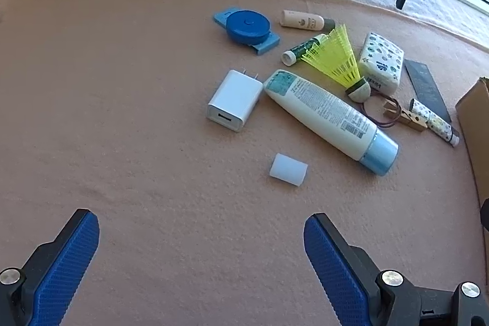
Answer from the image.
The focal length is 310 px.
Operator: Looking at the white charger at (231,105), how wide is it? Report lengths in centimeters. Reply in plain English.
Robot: A grasp on the white charger at (231,105) requires a jaw opening of about 3.5 cm.
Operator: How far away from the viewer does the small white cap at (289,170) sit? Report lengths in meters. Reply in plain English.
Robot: In camera coordinates, the small white cap at (289,170) has a depth of 0.243 m.
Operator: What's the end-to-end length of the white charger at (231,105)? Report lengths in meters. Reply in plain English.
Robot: The longest measurement of the white charger at (231,105) is around 0.052 m.
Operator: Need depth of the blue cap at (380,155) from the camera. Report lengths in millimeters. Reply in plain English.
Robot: The blue cap at (380,155) appears at a camera distance of 239 mm.
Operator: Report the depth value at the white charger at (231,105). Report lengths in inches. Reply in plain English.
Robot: The white charger at (231,105) lies at roughly 10.2 in from the camera.
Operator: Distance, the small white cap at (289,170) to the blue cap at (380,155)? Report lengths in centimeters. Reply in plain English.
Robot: The distance of the small white cap at (289,170) from the blue cap at (380,155) is about 8.7 cm.
